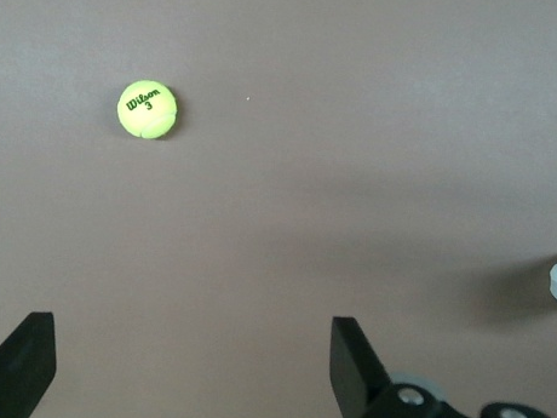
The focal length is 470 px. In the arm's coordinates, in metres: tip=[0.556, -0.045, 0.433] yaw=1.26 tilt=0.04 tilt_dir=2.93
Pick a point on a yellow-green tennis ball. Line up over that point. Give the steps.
Yellow-green tennis ball: at (148, 102)
Going straight down, the gripper lands at: (216, 195)
Gap right in the picture ≈ -0.075 m
Gap up in the picture ≈ 0.115 m
Picture right, in the arm's axes = (cos(yaw), sin(yaw)) = (cos(1.26), sin(1.26)) = (0.306, 0.952)
Picture up, in the arm's axes = (-sin(yaw), cos(yaw)) = (-0.952, 0.306)
Move = gap right * picture right + gap up * picture up = -0.075 * (0.306, 0.952) + 0.115 * (-0.952, 0.306) = (-0.132, -0.036) m
Target = tip + move = (0.556, -0.045) + (-0.132, -0.036) = (0.424, -0.081) m
Length of the move = sqrt((-0.132)^2 + (-0.036)^2) = 0.137 m
Lined up before moving (within 0.02 m)? 0.137 >= 0.02, so no
